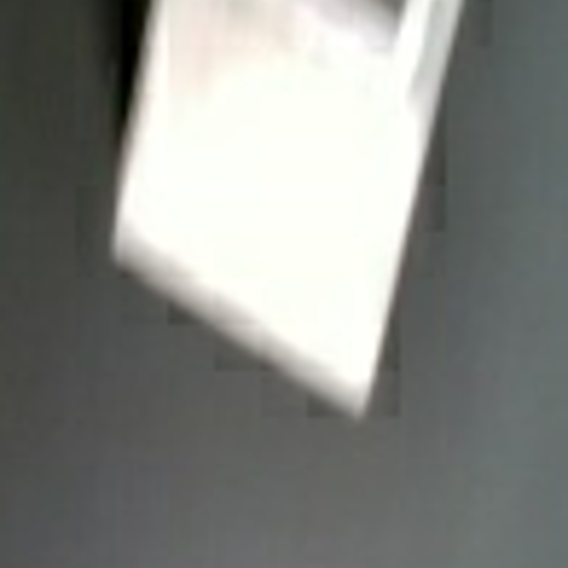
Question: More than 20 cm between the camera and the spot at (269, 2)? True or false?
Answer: false

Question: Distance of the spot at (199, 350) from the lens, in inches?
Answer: Its depth is about 5.1 in.

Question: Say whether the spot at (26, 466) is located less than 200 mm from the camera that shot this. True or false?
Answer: true

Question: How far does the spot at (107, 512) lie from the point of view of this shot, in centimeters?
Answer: Roughly 13.0 cm.

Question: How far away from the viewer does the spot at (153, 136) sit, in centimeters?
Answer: Estimated at 9.4 cm.

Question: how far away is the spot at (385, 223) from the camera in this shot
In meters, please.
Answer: About 0.099 m from the camera.

